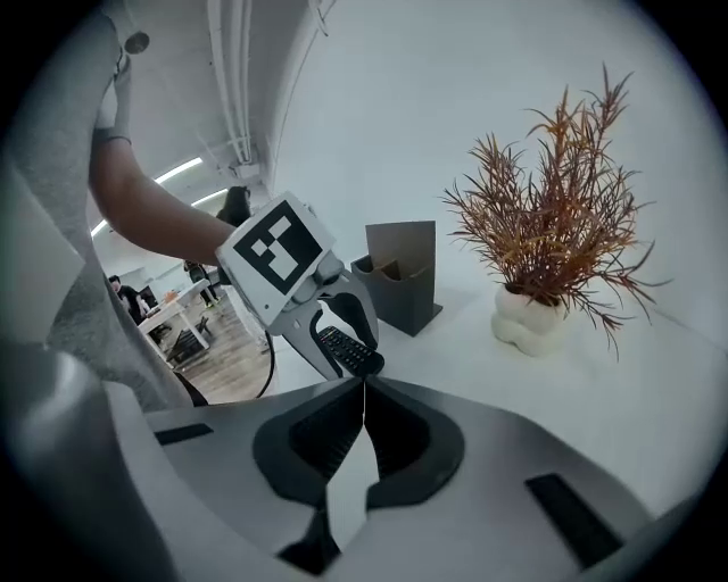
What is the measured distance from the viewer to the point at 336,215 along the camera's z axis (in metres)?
1.248

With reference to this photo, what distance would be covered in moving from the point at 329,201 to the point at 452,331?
1.325 m

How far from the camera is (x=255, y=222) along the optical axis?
0.099 m

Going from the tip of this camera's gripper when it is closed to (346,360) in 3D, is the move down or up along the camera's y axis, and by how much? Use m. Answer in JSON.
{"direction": "down", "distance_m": 0.041}

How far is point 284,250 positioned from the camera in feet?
0.386

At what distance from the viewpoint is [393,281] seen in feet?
0.851

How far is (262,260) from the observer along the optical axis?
10.6 cm

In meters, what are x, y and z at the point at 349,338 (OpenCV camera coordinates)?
(-0.026, 0.073, 0.274)

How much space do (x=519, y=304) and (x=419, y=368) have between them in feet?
0.493

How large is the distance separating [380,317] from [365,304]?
0.115 meters

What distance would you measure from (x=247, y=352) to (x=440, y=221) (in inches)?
78.16

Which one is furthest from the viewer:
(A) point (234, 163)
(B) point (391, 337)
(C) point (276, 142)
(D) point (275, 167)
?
(A) point (234, 163)

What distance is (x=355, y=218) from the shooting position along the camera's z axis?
1.023 m

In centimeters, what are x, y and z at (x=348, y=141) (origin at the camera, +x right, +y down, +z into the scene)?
(-8.9, -78.7, 71.7)

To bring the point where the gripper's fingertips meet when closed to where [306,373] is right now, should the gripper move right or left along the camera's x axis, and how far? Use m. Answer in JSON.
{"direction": "left", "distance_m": 0.087}

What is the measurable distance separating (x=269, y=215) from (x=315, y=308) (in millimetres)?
98

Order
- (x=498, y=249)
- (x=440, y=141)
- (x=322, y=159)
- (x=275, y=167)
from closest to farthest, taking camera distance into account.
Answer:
(x=498, y=249) < (x=440, y=141) < (x=322, y=159) < (x=275, y=167)

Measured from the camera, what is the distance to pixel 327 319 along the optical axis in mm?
365

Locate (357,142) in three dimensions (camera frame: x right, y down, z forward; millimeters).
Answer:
(-39, -724, 669)

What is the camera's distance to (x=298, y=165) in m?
1.442

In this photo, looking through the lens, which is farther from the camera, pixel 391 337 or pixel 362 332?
pixel 391 337

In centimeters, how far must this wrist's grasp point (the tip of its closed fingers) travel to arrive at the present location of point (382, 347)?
16.4

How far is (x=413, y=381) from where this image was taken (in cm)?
20.1

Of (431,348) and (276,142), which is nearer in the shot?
(431,348)

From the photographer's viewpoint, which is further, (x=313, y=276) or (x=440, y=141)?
(x=440, y=141)

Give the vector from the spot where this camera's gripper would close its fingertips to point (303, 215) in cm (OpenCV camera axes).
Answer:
(-4.2, -11.4, 1.6)

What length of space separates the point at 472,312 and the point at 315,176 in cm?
151.3
